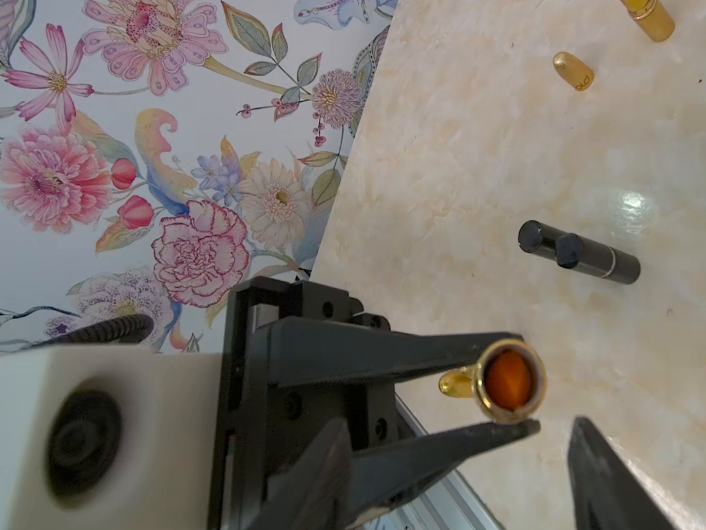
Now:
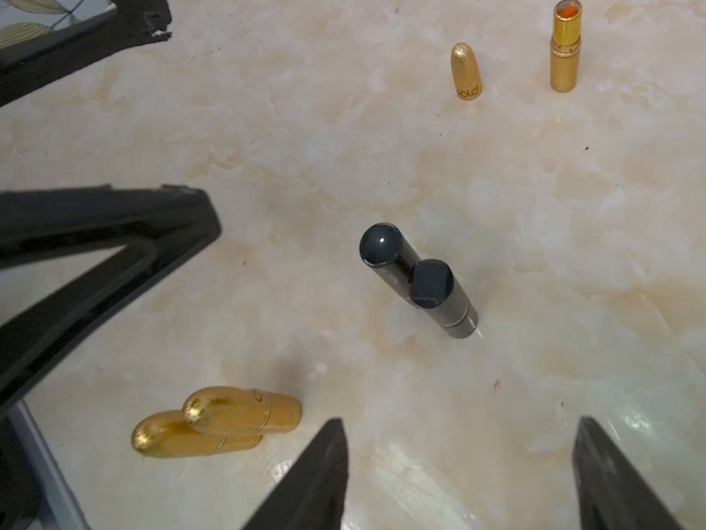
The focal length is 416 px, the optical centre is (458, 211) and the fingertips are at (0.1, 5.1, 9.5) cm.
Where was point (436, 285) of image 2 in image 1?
[567, 251]
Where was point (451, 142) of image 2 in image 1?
[582, 130]
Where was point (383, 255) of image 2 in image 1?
[532, 241]
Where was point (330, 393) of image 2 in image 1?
[550, 347]
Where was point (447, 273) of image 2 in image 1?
[577, 241]
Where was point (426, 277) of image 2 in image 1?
[561, 247]
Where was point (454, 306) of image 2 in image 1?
[603, 261]
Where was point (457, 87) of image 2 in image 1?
[571, 84]
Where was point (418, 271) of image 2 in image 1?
[557, 245]
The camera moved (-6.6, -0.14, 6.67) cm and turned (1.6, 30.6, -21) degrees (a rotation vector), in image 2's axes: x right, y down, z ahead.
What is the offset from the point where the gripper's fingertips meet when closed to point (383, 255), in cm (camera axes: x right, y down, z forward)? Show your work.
In image 1: (532, 241)
Lens distortion: small
Corrected for the turn = (532, 241) rotated by (-1.6, -30.6, 21) degrees = (288, 238)
Disparity in x = 288 − 383 = -95 px
Pixels from centre = 288 − 458 = -170 px
Depth = (focal length × move right − pixels from centre × move ahead) / disparity = (416 × (-6.6) − (-170) × 6.67) / (-95) = (-2745.6 − (-1133.9)) / (-95) = -1611.7 / (-95) = 17.0 cm
Right of the camera = (x − centre x) × depth / focal length = (383 − 458) × 17.0 / 416 = -3.1 cm
Down from the camera = (y − centre y) × depth / focal length = (255 − 211) × 17.0 / 416 = 1.8 cm
From the fingertips = (right, down, depth) − fingertips = (-3.1, 1.8, 17.0) − (0.1, 5.1, 9.5) = (-3.2, -3.3, 7.5) cm
Would closing now pinch that exact spot? no
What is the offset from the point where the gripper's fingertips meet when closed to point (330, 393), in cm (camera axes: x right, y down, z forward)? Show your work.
In image 1: (550, 347)
Lens distortion: small, but non-square pixels can throw off triangulation
Estimated depth ≈ 23.5 cm
Right of the camera ≈ -7.2 cm
Down from the camera ≈ 9.6 cm
From the fingertips = (right, down, depth) − fingertips = (-7.2, 9.6, 23.5) − (0.1, 5.1, 9.5) = (-7.3, 4.5, 14.0) cm
Would closing now pinch that exact spot? no
